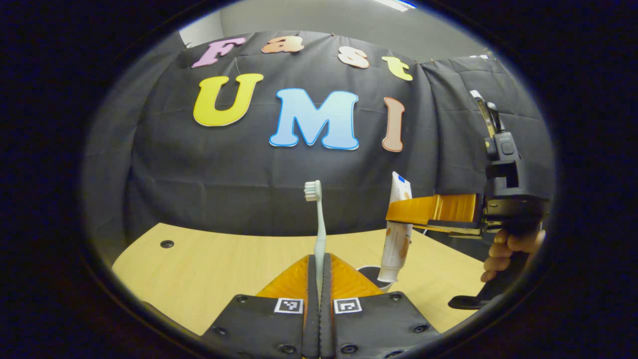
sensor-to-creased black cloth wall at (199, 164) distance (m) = 0.581
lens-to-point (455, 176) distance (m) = 0.690
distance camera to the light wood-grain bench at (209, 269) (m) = 0.323
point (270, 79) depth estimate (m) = 0.610
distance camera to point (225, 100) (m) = 0.581
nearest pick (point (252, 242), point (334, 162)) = point (252, 242)
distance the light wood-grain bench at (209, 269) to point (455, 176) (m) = 1.239
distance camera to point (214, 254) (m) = 0.407
